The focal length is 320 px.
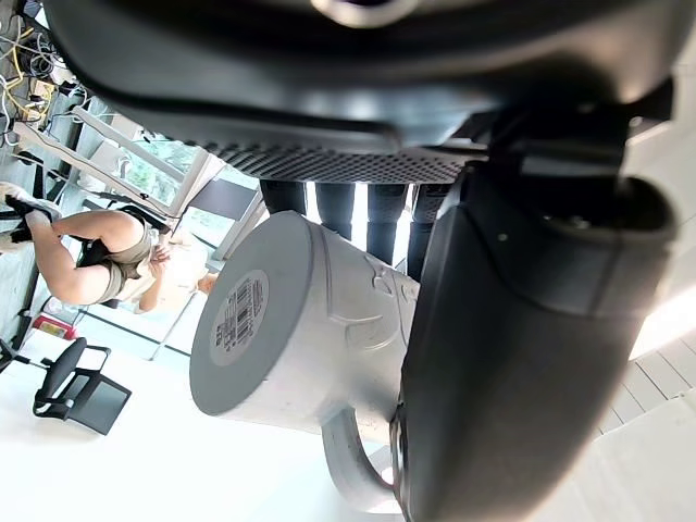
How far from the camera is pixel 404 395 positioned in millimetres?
73

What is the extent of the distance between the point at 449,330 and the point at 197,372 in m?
0.089

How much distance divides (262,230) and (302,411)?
6.1 centimetres

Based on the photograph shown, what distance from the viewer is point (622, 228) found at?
0.139 ft

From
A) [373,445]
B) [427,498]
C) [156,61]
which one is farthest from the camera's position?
[373,445]

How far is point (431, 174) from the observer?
0.270 ft

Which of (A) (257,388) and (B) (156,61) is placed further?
(A) (257,388)

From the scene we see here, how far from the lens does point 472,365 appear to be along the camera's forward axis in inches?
2.09

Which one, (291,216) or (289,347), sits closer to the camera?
(289,347)

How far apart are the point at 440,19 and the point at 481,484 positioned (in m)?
0.074

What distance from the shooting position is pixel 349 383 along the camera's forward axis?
0.090m

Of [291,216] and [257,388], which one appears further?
[291,216]

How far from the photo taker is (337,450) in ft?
0.288

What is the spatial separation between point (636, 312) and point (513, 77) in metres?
0.036

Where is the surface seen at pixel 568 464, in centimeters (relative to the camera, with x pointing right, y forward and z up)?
(3.6, 5.7, -3.3)

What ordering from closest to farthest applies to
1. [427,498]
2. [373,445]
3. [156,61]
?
[156,61]
[427,498]
[373,445]

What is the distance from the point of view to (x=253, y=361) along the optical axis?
0.087 meters

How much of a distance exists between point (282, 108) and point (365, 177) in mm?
42

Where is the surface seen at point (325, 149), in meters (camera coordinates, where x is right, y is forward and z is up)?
(-0.007, 0.062, 0.024)

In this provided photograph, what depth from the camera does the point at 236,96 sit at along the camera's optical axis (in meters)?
0.047

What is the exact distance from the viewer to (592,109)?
0.045 metres

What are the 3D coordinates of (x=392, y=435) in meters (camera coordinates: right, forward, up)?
(0.008, 0.085, -0.042)

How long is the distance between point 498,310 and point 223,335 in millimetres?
87
